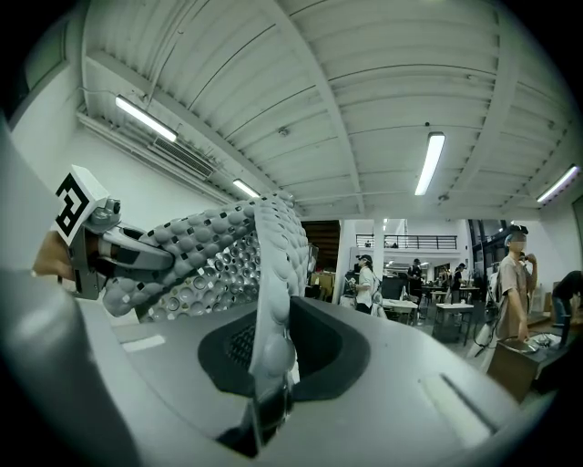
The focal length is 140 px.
Now find how far the spot at pixel (190, 191) is from the spot at pixel (271, 184). I need it in feet. -> 6.2 feet.
I want to know how far the spot at pixel (190, 191) is from the camera. I need it in feet. -> 8.7 feet.
Roughly how far is the spot at pixel (360, 200) from the spot at pixel (235, 195) in the actual scene? I need it in feet. -> 10.1 feet.
which one is more distant the spot at pixel (360, 200) or the spot at pixel (235, 195) -> The spot at pixel (235, 195).
ok so the spot at pixel (407, 206) and the spot at pixel (223, 130), which one is further away from the camera in this shot -> The spot at pixel (407, 206).
What's the spatial distance between the spot at pixel (407, 206) and the spot at pixel (178, 150)? I need it in feet. -> 15.0 feet.
Checking: how far is the spot at pixel (178, 150) from my camera right now? I need it in feet. -> 5.6 feet.
